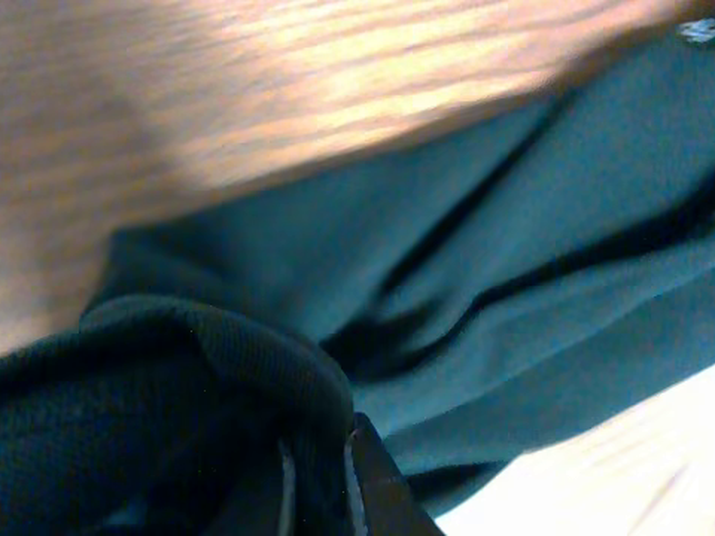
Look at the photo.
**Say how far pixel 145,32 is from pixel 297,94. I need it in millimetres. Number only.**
60

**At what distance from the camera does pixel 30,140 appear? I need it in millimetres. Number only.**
160

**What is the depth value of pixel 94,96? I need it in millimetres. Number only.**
166

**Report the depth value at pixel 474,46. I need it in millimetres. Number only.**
220

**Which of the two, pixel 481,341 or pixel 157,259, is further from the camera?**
pixel 481,341

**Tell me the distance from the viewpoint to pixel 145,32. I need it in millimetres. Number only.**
172

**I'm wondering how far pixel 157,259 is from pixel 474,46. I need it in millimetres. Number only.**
165

